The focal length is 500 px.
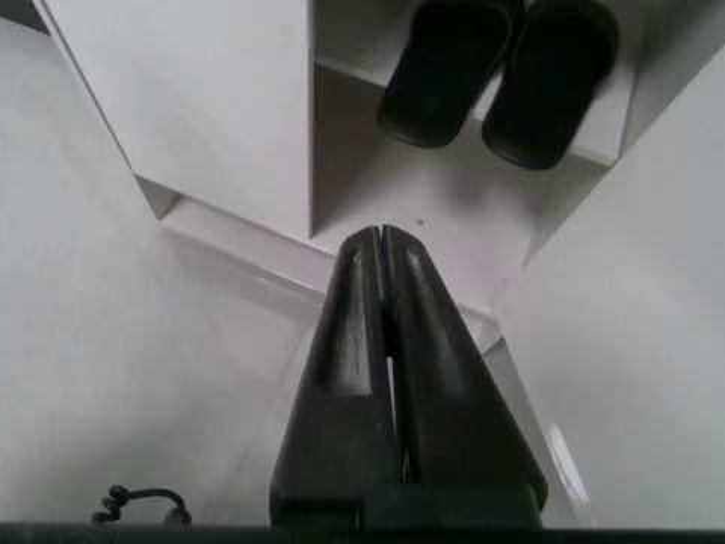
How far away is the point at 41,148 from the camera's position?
829mm

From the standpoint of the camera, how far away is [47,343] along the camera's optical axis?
0.682 metres

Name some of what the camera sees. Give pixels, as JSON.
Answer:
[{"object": "black slippers", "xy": [546, 88]}]

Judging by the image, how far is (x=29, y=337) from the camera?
2.234 ft

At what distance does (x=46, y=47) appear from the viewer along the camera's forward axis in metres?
0.870

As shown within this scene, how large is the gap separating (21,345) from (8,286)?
0.098 m

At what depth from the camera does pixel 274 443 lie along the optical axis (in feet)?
2.111

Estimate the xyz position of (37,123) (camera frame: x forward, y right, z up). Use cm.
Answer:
(84.2, -56.9, 26.0)

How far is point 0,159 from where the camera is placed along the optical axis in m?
0.817

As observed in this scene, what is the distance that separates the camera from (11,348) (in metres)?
0.677

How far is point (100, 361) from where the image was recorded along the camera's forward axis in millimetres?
675

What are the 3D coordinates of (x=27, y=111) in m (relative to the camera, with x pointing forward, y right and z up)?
(0.845, -0.588, 0.282)
